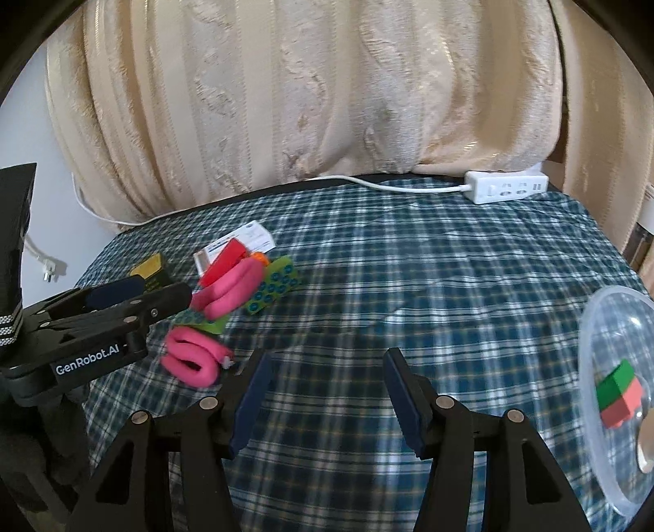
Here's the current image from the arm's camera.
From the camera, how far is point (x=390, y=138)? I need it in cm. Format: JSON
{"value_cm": 32.6}
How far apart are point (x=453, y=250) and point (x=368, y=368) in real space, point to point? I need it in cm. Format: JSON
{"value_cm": 16.2}
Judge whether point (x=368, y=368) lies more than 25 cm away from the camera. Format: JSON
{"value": false}
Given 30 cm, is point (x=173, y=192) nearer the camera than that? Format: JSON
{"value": false}
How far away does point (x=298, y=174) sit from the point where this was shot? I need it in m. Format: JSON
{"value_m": 0.444}
